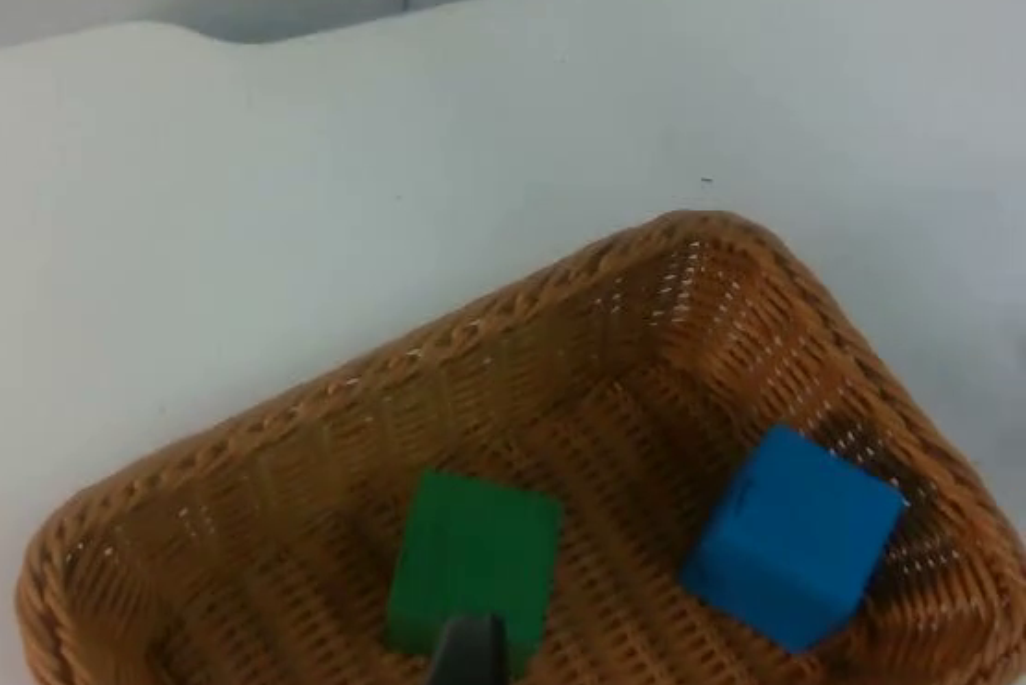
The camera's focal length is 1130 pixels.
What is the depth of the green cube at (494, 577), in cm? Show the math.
Physical size ≈ 4.9 cm
Edges: (400, 556), (552, 590)
Size in the image = √((552 - 400)² + (590 - 556)²) = 156 px
Distance = focal length · physical size / size in the image = 1130 · 4.9 / 156 = 35.5 cm
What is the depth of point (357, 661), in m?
0.391
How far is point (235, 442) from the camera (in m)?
0.364
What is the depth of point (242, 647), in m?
0.389
